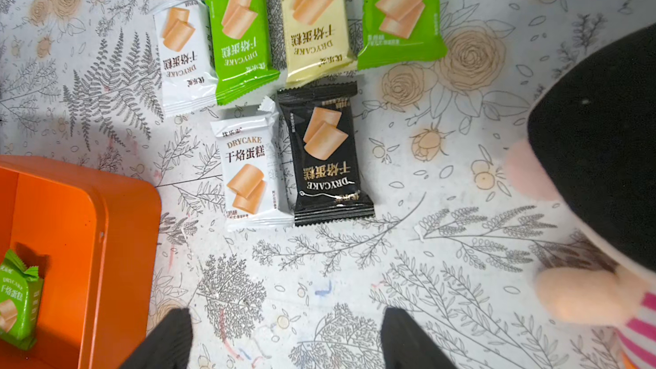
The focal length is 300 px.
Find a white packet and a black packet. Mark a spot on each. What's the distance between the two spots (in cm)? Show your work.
White packet: at (256, 197), depth: about 21.2 cm
Black packet: at (330, 195), depth: about 19.6 cm
Gap across the image: about 5.0 cm
Depth gap = 21.2 - 19.6 = 1.6 cm
Straight-line distance = sqrt(gap across the image^2 + depth gap^2) = sqrt(5.0^2 + 1.6^2) = 5.2 cm
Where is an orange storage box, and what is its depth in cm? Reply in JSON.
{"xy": [75, 217], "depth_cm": 28.3}
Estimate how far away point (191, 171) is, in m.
0.25
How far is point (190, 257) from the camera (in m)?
0.25
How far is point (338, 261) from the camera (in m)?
0.21
